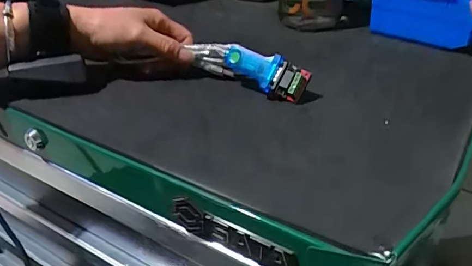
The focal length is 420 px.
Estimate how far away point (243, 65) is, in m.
0.410
